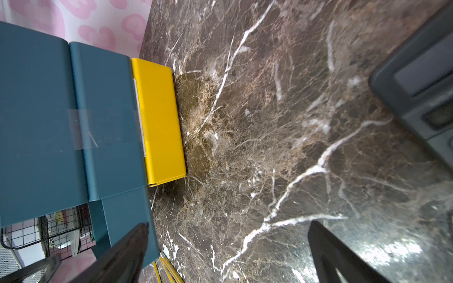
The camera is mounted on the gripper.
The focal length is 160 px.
The dark-teal drawer cabinet lies at roughly 0.176 meters from the camera.
In camera coordinates, the yellow lowest drawer has a depth of 0.277 meters.
The breadth of the yellow lowest drawer is about 0.068 meters.
The length of the yellow lowest drawer is about 0.204 meters.
